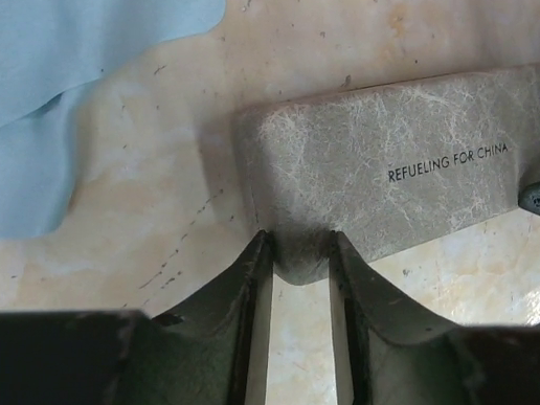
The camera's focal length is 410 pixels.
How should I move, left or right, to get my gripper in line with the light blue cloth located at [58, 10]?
Left
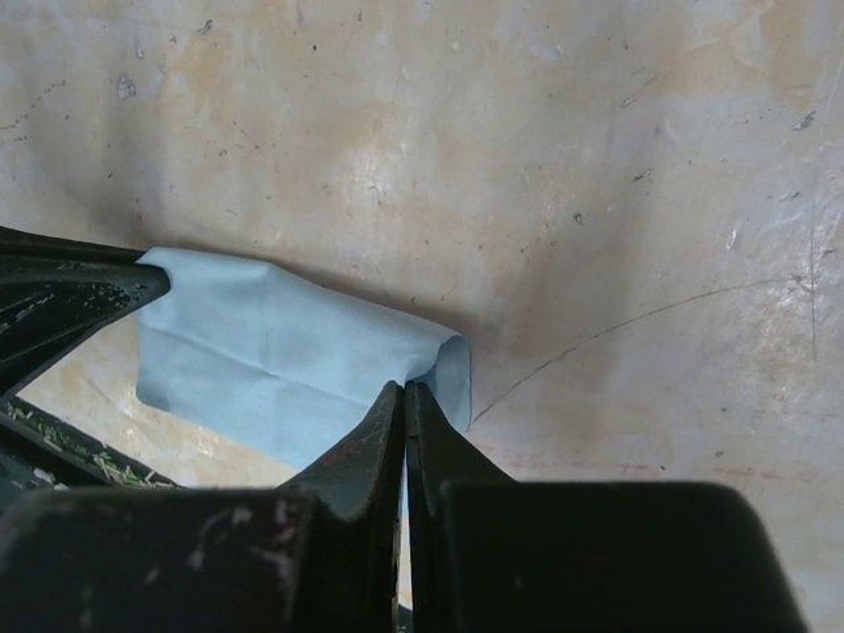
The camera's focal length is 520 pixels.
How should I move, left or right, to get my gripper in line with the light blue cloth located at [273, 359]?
Left
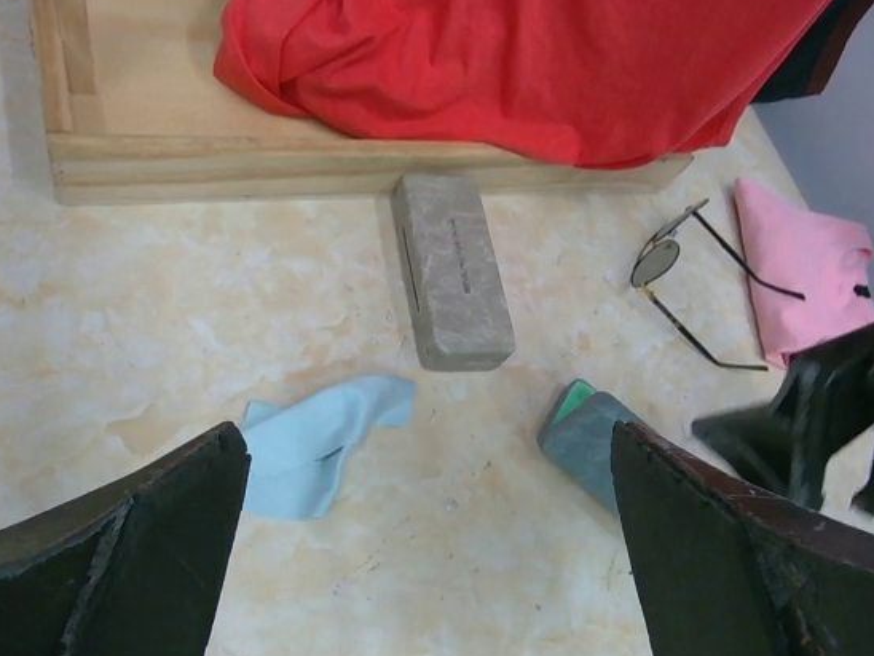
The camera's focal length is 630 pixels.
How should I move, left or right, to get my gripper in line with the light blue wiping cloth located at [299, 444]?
Left
